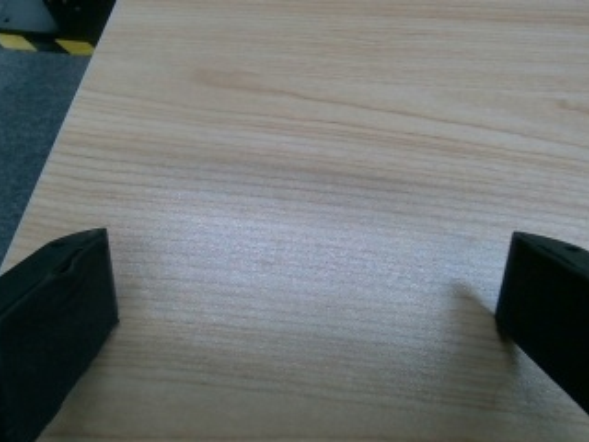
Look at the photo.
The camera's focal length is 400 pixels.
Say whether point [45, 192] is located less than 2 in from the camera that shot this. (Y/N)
N.
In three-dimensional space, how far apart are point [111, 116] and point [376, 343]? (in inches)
Roughly 4.0 in.
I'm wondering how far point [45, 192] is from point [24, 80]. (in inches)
Roughly 42.2 in.
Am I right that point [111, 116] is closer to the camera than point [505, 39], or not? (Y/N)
Y.
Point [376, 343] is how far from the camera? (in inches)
Roughly 3.8 in.
